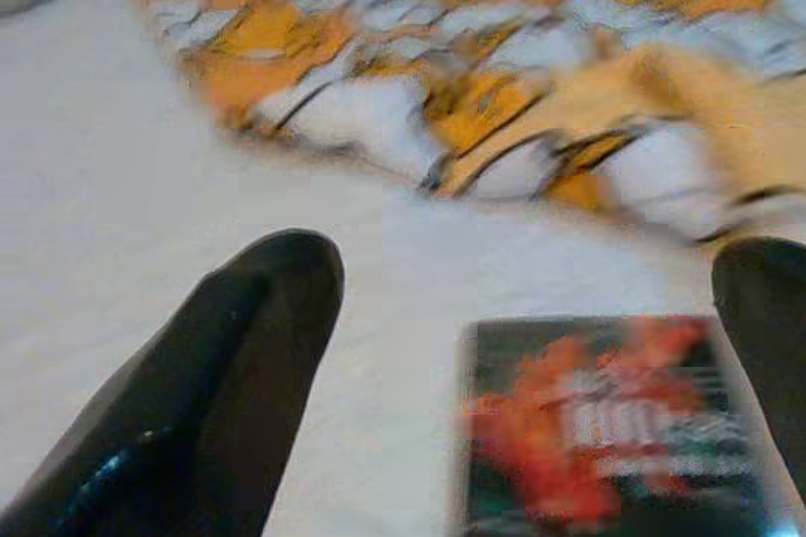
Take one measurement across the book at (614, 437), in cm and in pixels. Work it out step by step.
Actual size ≈ 13.6 cm
Edges: (463, 437), (750, 437)
Size in pixels = 750 - 463 = 287 px
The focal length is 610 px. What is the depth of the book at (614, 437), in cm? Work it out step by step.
Distance from the camera = focal length · actual size / size in pixels = 610 · 13.6 / 287 = 28.9 cm
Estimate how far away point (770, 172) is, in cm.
34.0
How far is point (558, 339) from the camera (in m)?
0.335
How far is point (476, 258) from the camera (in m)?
0.394
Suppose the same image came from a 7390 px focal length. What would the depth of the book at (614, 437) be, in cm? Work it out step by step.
Distance from the camera = focal length · actual size / size in pixels = 7390 · 13.6 / 287 = 350.2 cm
